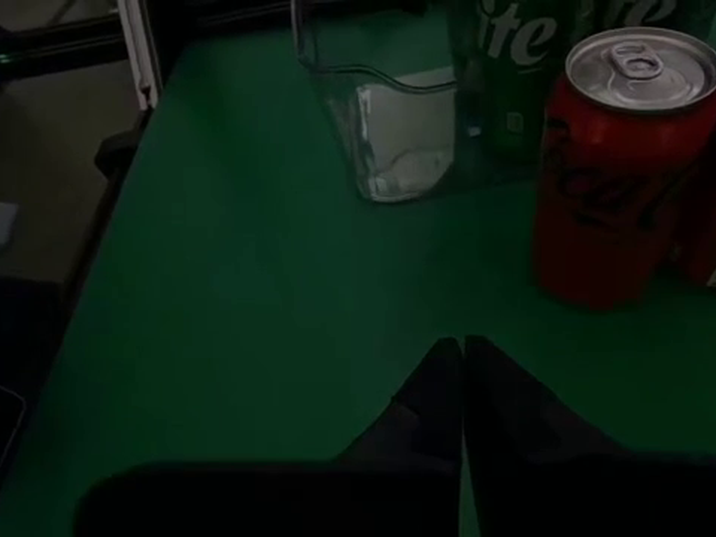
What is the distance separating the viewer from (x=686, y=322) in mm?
235

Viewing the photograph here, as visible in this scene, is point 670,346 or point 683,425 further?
point 670,346

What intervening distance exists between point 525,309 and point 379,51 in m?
0.31

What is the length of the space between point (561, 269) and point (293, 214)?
186 mm

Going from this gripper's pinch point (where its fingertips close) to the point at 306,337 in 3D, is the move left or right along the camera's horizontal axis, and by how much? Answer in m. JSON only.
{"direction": "left", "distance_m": 0.049}

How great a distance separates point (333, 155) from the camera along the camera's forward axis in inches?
14.73

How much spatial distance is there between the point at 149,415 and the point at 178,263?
106 millimetres

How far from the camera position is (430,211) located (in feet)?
1.05

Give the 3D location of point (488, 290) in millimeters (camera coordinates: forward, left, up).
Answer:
(273, -75, -12)

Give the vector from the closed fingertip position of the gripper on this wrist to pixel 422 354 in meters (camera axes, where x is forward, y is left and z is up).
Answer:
(0.150, -0.015, -0.027)

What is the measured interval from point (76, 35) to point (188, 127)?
0.827 feet

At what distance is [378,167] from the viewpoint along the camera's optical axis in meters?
0.35

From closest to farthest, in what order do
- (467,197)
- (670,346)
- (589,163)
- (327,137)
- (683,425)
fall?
1. (589,163)
2. (683,425)
3. (670,346)
4. (467,197)
5. (327,137)

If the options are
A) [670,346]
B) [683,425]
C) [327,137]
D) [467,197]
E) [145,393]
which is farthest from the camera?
[327,137]

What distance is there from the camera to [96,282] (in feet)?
1.12

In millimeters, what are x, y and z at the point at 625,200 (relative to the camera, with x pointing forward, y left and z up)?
(180, -105, 27)

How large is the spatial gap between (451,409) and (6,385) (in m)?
0.31

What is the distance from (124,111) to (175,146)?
0.12 metres

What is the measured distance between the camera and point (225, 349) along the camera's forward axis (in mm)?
286

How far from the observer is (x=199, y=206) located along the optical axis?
0.37 metres

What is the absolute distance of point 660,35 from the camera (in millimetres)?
178

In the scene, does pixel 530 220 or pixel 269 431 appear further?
pixel 530 220

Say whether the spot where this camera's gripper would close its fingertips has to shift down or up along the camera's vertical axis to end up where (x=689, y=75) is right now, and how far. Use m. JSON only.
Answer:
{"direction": "up", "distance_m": 0.088}

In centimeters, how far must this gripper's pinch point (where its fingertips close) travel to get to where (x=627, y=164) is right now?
11.2

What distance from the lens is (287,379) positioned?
266 mm

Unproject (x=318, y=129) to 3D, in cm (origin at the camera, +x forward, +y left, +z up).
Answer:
(40.0, 3.1, 11.4)
